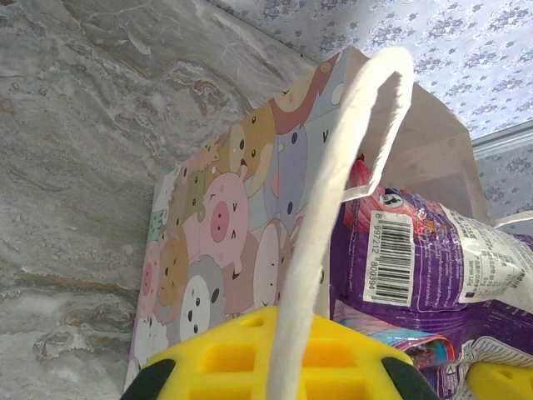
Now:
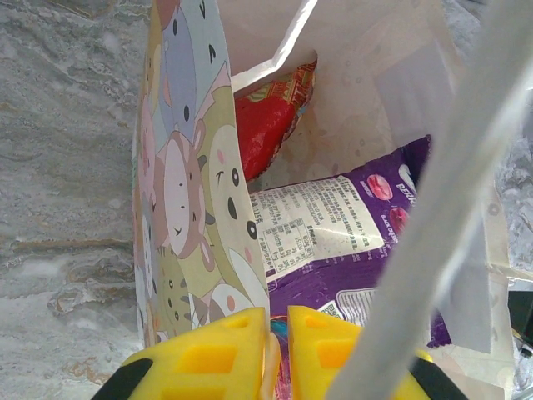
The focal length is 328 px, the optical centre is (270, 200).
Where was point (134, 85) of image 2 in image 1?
[169, 142]
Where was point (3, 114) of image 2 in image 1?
[46, 144]
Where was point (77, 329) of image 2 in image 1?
[57, 379]
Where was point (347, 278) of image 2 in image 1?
hidden
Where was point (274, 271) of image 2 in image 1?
hidden
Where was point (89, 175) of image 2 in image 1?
[110, 217]
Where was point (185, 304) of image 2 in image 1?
hidden
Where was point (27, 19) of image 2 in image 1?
[91, 66]
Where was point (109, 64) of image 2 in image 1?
[152, 119]
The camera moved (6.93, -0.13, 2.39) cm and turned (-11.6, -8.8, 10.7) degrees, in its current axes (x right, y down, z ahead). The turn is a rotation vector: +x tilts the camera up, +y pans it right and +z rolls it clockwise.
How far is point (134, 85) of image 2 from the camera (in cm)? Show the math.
Same point in image 1: (169, 142)
Lens distortion: small
Without the rotation = (169, 142) rotated by (11.6, 8.8, -10.7) degrees = (203, 90)
Parallax in x = 203 − 134 = 69 px
Pixels from centre = 203 − 270 = -67 px
Depth = (focal length × move right − pixels from centre × move ahead) ÷ parallax = (328 × 6.93 − (-67) × 2.39) ÷ 69 = (2273.04 − (-160.13)) ÷ 69 = 2433.17 ÷ 69 = 35.3 cm
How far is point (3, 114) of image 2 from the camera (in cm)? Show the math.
Same point in image 1: (46, 144)
Lens distortion: small
Without the rotation = (46, 144) rotated by (11.6, 8.8, -10.7) degrees = (94, 118)
Parallax in x = 94 − 3 = 91 px
Pixels from centre = 94 − 270 = -176 px
Depth = (focal length × move right − pixels from centre × move ahead) ÷ parallax = (328 × 6.93 − (-176) × 2.39) ÷ 91 = (2273.04 − (-420.64)) ÷ 91 = 2693.68 ÷ 91 = 29.6 cm
